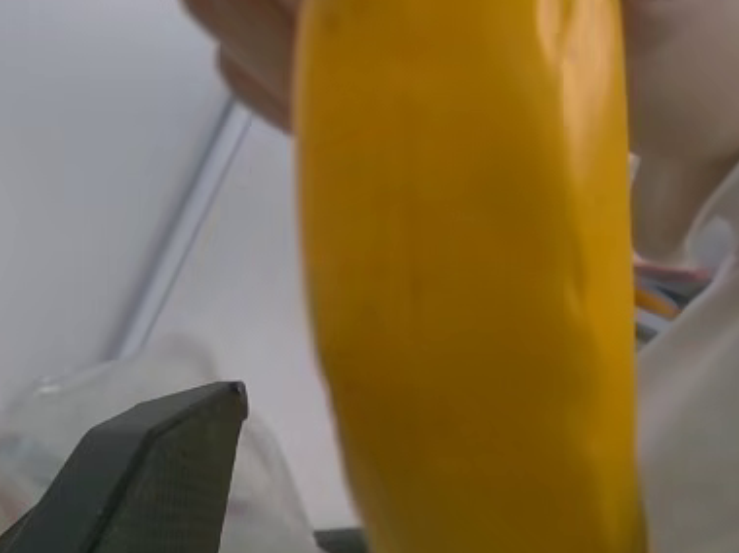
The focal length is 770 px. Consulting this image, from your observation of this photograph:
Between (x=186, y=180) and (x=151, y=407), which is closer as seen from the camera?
(x=151, y=407)

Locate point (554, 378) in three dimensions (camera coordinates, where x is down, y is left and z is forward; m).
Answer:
(0.010, -0.018, 0.071)

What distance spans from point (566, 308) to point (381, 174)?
0.021 m

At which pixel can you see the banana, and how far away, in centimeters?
[480, 326], 7.1 centimeters

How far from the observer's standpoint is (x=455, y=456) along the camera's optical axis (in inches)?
3.01

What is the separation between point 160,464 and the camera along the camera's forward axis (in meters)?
0.076

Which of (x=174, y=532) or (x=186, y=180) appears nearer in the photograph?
(x=174, y=532)

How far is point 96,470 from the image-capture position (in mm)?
72

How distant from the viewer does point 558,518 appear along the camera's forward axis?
0.252ft

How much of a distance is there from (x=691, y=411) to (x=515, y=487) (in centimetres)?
49.5

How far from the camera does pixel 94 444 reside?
0.077 meters

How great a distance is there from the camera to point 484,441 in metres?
0.075

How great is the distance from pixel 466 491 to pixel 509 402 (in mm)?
12

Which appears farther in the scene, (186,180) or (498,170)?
(186,180)

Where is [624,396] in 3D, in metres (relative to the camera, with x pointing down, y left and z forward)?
(0.013, -0.027, 0.078)

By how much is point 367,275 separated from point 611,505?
3.6cm

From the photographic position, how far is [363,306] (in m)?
0.077

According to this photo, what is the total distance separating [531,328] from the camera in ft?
0.230
